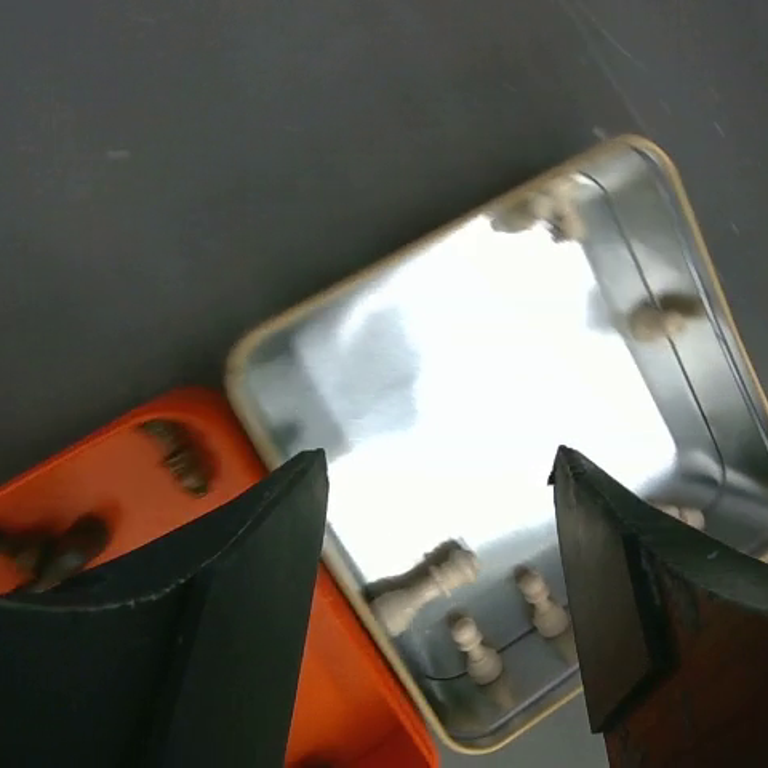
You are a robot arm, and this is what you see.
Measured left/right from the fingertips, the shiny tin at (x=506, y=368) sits 3.1 cm to the right.
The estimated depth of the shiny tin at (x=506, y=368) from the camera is 28.2 cm.
